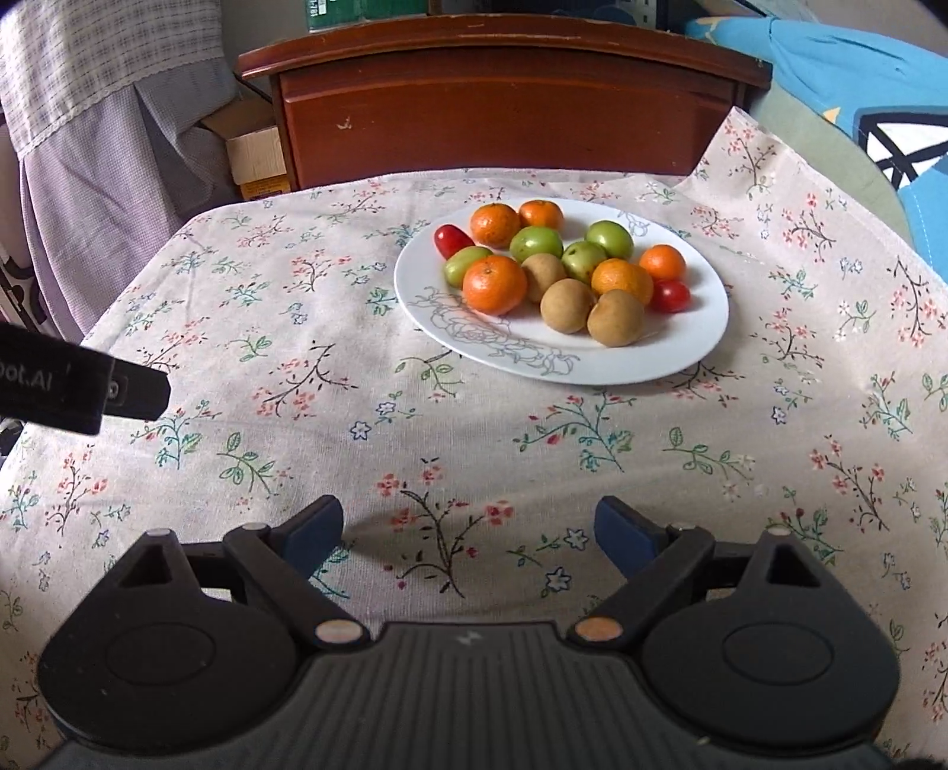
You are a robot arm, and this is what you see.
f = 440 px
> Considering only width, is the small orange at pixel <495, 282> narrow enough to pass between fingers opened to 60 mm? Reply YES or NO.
YES.
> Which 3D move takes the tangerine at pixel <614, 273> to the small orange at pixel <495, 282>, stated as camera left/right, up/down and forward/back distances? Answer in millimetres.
Left 63 mm / down 7 mm / forward 1 mm.
